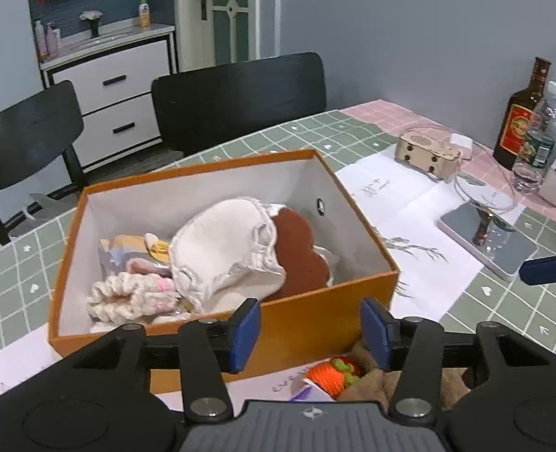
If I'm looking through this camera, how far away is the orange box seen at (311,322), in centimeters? It's roughly 28.1 centimeters from the lens.
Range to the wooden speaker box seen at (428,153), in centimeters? I'd estimate 58.3 centimeters.
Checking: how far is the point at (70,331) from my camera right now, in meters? Depth: 0.268 meters.
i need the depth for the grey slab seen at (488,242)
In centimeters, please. The camera is 44.8 centimeters from the grey slab seen at (488,242).
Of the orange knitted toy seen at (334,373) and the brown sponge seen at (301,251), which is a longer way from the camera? Farther: the brown sponge
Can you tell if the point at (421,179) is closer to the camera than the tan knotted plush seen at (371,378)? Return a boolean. false
